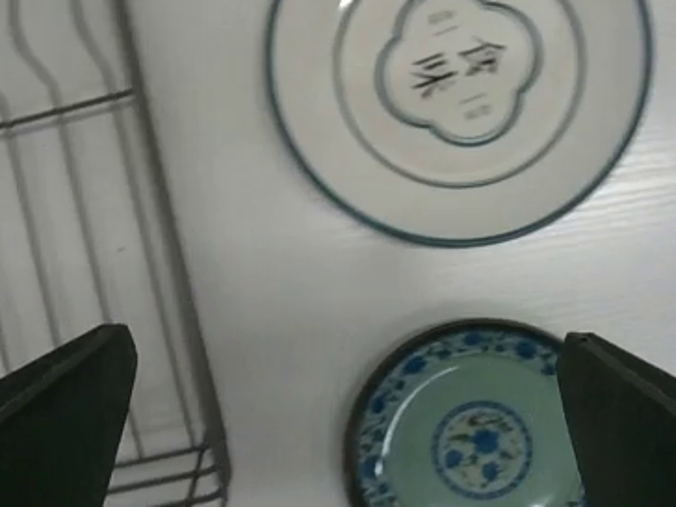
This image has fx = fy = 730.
A string stretched from the spot at pixel [208, 292] to the spot at pixel [478, 454] would measure 0.170 metres.
From the lens, the spot at pixel [580, 316] is about 0.392 metres away.
From the look of it, the spot at pixel [6, 140] is 0.408 metres from the camera.
The camera is separated from the spot at pixel [474, 179] by 0.391 metres.
The distance from the camera to the spot at pixel [208, 292] is 0.402 metres.
The spot at pixel [4, 346] and the spot at pixel [6, 140] are 0.115 metres apart.
